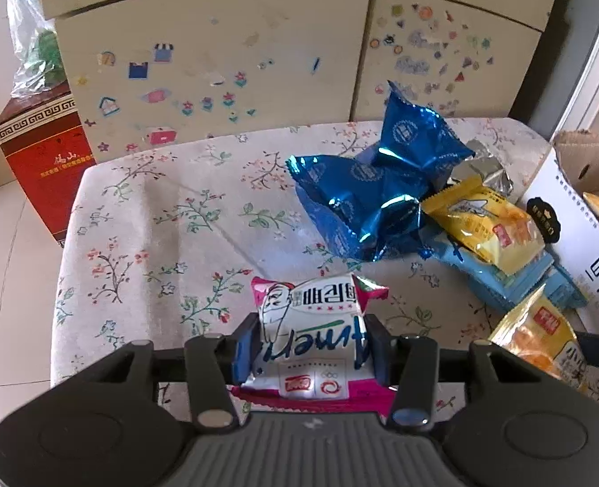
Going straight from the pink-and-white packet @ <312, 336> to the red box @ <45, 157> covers 0.52 metres.
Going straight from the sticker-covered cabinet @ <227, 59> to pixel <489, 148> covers 0.29 metres.
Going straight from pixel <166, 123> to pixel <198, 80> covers 0.05 metres.
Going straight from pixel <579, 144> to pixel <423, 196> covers 0.15 metres.
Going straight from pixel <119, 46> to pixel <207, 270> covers 0.19 metres.
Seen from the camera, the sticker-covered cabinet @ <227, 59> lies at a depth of 0.24 metres.
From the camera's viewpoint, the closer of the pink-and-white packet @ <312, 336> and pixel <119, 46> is the pink-and-white packet @ <312, 336>.
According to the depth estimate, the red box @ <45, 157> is 0.39 metres from the camera.
